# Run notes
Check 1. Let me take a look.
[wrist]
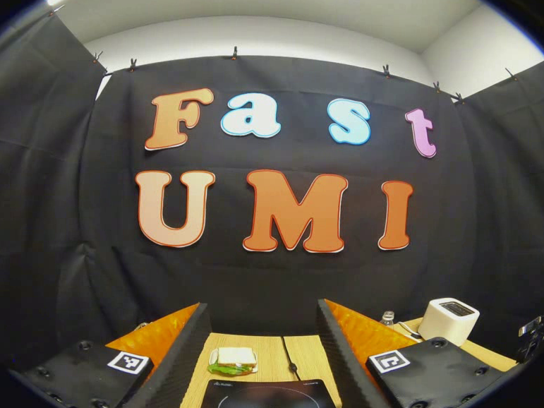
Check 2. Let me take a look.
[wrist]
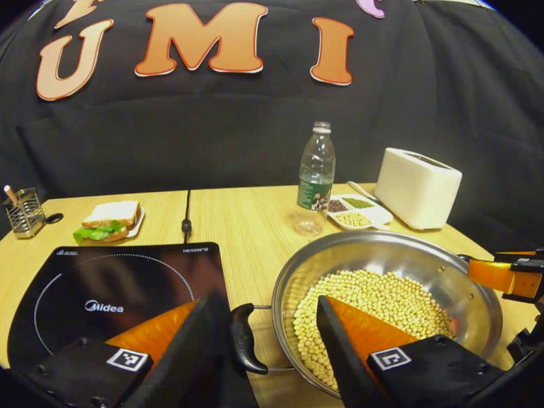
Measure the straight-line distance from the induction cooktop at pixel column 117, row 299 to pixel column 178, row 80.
My estimate is 23.4 inches.

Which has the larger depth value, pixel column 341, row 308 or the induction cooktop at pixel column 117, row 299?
I'd go with the induction cooktop at pixel column 117, row 299.

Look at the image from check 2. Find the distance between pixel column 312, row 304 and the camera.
It's 9.5 inches away.

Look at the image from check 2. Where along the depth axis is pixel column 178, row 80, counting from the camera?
About 19.1 inches.

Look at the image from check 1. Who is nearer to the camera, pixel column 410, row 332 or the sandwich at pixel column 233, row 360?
the sandwich at pixel column 233, row 360

